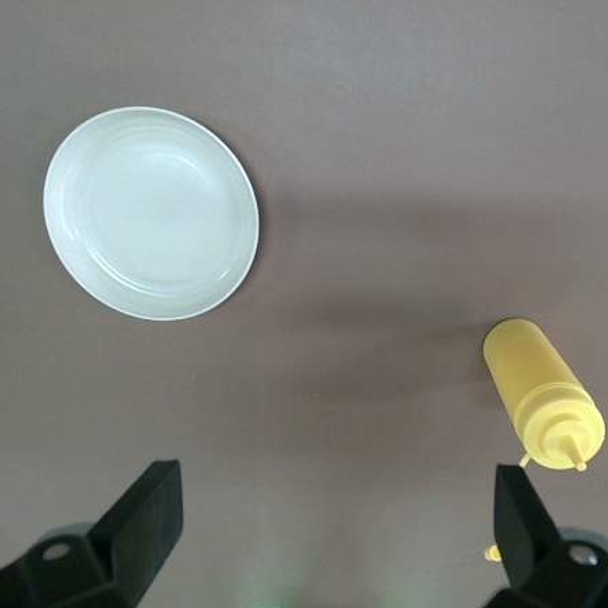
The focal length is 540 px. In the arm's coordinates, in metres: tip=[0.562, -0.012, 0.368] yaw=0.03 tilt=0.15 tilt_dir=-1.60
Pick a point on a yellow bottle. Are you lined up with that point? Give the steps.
Yellow bottle: at (540, 391)
Going straight down, the gripper lands at: (365, 245)
Error right in the picture ≈ 0.134 m
Error up in the picture ≈ -0.087 m
Picture right, in the arm's axes = (cos(yaw), sin(yaw)) = (cos(0.03), sin(0.03)) = (1.000, 0.030)
Picture up, in the arm's axes = (-sin(yaw), cos(yaw)) = (-0.030, 1.000)
Move = error right × picture right + error up × picture up = 0.134 × (1.000, 0.030) + (-0.087) × (-0.030, 1.000) = (0.137, -0.083) m
Goal = tip + move = (0.562, -0.012) + (0.137, -0.083) = (0.699, -0.095) m
Distance to move = √(0.137² + (-0.083)²) = 0.160 m
Lined up (within 0.02 m)? 0.160 ≥ 0.02, so no
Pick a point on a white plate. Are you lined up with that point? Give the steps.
White plate: at (151, 213)
Going straight down, the gripper lands at: (365, 245)
Error right in the picture ≈ -0.203 m
Error up in the picture ≈ 0.035 m
Picture right, in the arm's axes = (cos(yaw), sin(yaw)) = (cos(0.03), sin(0.03)) = (1.000, 0.030)
Picture up, in the arm's axes = (-sin(yaw), cos(yaw)) = (-0.030, 1.000)
Move = error right × picture right + error up × picture up = -0.203 × (1.000, 0.030) + 0.035 × (-0.030, 1.000) = (-0.204, 0.029) m
Goal = tip + move = (0.562, -0.012) + (-0.204, 0.029) = (0.358, 0.017) m
Distance to move = √((-0.204)² + 0.029²) = 0.206 m
Lined up (within 0.02 m)? 0.206 ≥ 0.02, so no
